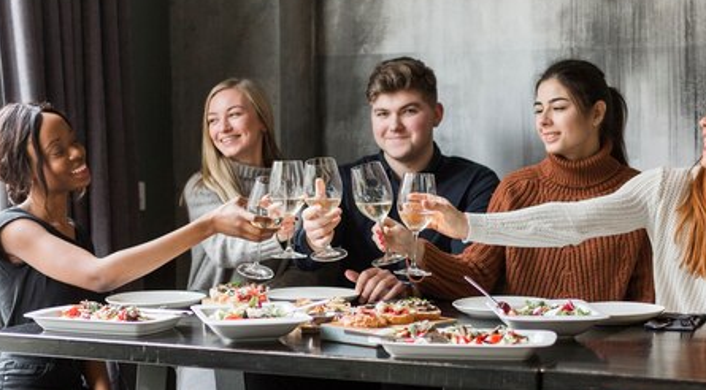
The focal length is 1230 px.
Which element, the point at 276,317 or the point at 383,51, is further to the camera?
the point at 383,51

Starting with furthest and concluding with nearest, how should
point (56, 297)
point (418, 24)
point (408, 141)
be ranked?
1. point (418, 24)
2. point (408, 141)
3. point (56, 297)

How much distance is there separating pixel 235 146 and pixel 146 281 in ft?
3.00

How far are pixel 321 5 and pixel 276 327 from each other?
93.4 inches

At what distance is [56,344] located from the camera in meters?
2.31

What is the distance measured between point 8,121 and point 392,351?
1.24m

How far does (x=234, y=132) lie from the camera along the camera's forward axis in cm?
356

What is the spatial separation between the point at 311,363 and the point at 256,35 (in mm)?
2388

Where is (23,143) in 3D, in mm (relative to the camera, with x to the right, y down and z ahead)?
(-757, -118, 2836)

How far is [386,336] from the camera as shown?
7.14 ft

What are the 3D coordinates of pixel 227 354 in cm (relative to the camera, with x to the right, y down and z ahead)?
(-22, 28, 216)

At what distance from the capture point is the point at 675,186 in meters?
2.86

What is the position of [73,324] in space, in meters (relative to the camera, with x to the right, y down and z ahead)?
(-0.53, 0.25, 2.37)

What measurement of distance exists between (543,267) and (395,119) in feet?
2.02

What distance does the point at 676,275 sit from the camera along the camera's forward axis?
2774 mm

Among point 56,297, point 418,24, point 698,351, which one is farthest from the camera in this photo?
point 418,24

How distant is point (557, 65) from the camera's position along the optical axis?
130 inches

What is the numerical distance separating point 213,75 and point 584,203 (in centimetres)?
189

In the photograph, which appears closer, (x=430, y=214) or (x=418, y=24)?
(x=430, y=214)

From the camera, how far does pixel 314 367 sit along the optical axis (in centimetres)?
210

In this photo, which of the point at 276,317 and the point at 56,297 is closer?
the point at 276,317

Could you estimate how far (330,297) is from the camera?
2713 millimetres

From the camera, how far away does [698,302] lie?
2729mm
